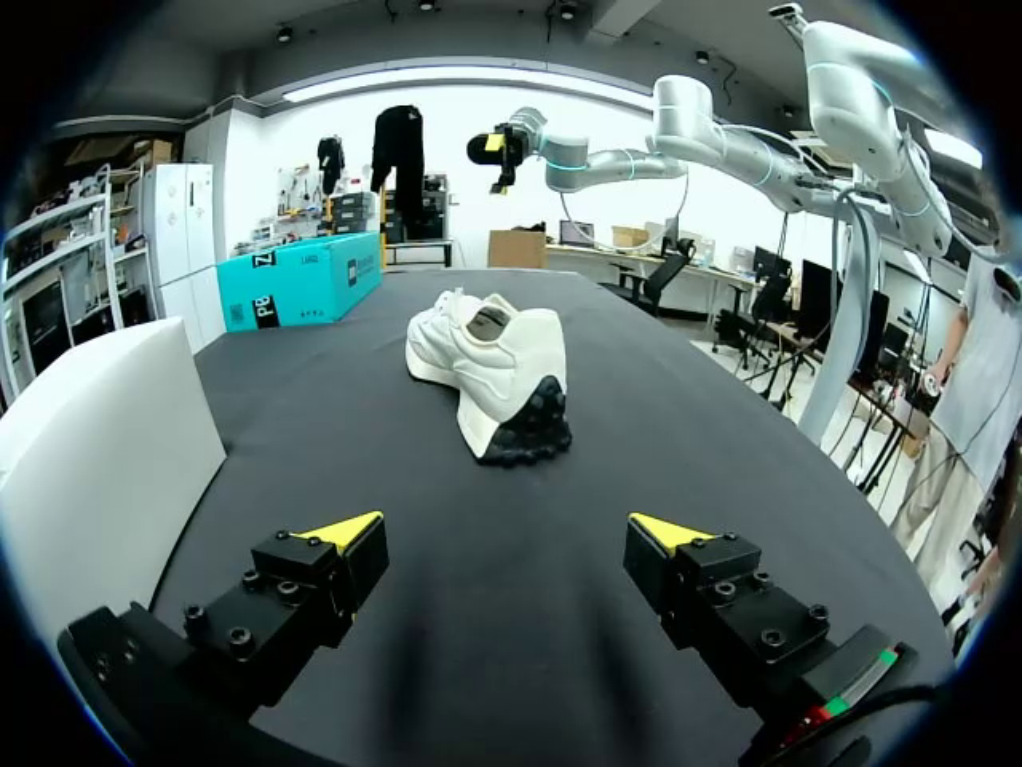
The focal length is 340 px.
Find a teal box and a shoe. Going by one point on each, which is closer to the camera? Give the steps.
Teal box: at (310, 280), depth: about 52.6 cm
Shoe: at (481, 347), depth: about 26.1 cm
Depths: 26.1 < 52.6
Answer: shoe
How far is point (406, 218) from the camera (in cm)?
237.9
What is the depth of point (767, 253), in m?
3.151
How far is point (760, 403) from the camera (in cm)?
39.0
